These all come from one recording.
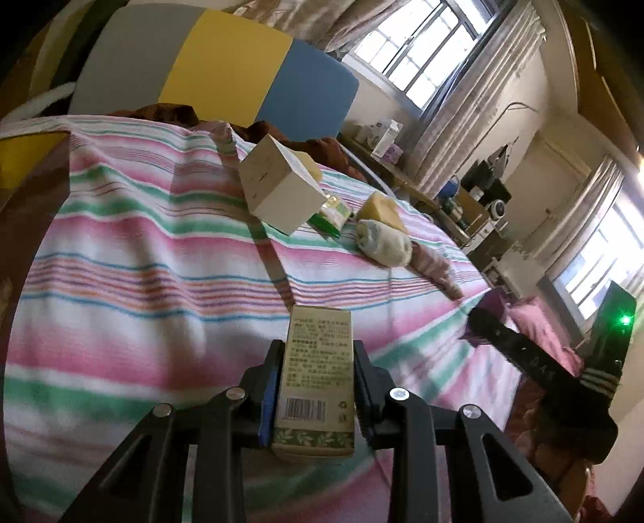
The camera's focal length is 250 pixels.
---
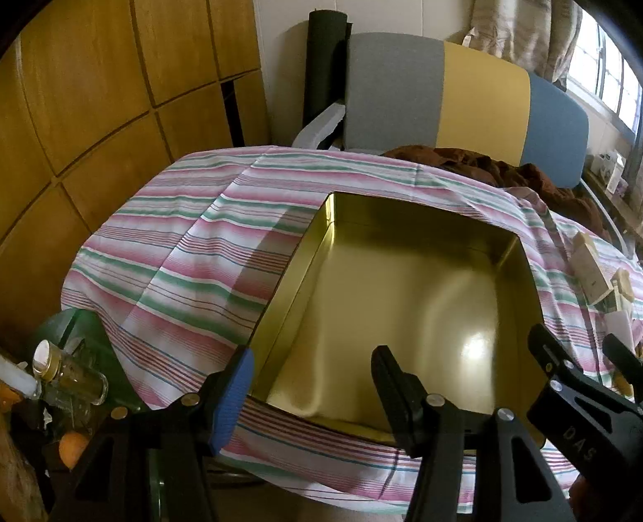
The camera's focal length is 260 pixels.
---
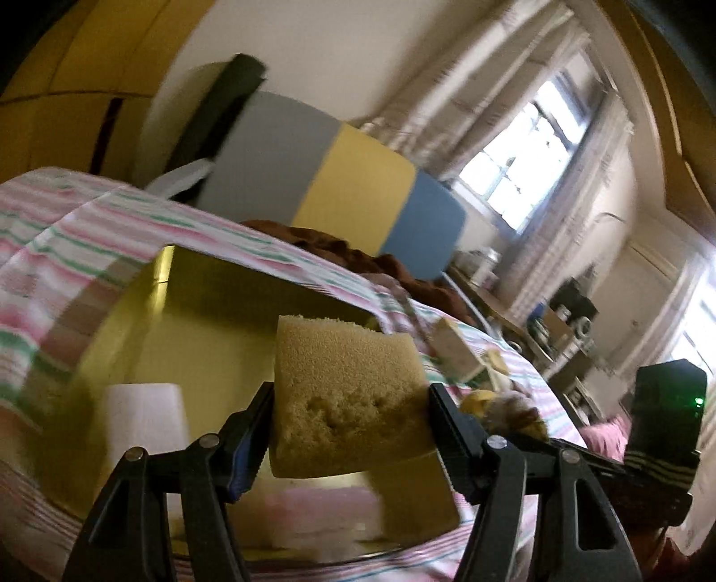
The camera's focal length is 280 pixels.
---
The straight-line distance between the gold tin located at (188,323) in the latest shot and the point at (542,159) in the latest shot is 224.7 cm.
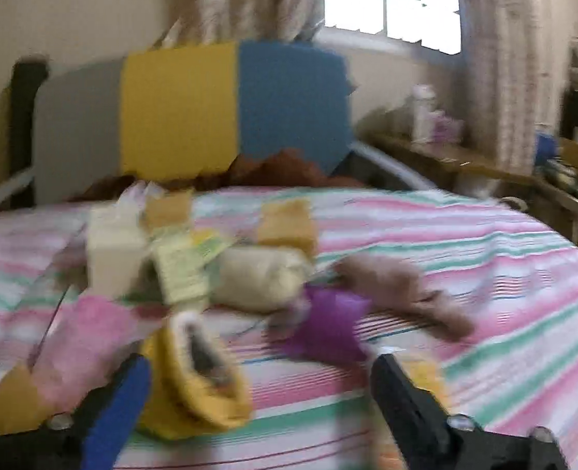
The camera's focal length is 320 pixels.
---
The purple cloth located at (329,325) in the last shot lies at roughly 20.6 cm from the camera.
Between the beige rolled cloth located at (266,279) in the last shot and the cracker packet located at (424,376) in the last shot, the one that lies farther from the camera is the beige rolled cloth.
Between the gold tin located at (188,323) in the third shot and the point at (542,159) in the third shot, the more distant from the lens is the point at (542,159) in the third shot.
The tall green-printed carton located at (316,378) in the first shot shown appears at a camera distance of 9.4 cm.
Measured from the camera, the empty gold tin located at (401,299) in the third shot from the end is 27.1 cm away.
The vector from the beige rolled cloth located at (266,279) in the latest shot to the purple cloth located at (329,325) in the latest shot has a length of 5.9 cm.
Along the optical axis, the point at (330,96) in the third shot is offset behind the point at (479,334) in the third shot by 19.0 cm.
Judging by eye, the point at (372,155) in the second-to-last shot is 96.1 cm from the camera.
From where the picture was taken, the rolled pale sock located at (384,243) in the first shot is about 27.9 cm away.
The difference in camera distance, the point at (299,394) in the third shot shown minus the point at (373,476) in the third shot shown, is -12.4 cm.
